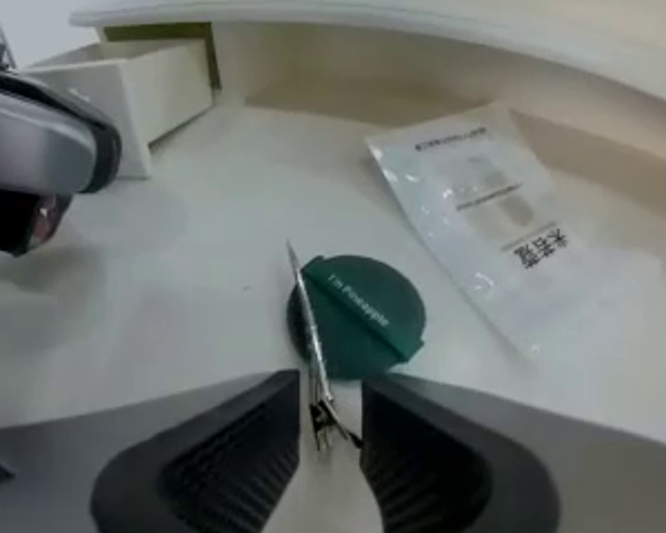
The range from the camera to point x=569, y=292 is 144 millimetres.
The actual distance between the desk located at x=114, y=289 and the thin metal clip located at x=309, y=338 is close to 99 millimetres.
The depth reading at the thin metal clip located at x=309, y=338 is 130 millimetres.
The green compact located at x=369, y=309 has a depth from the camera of 132 millimetres.
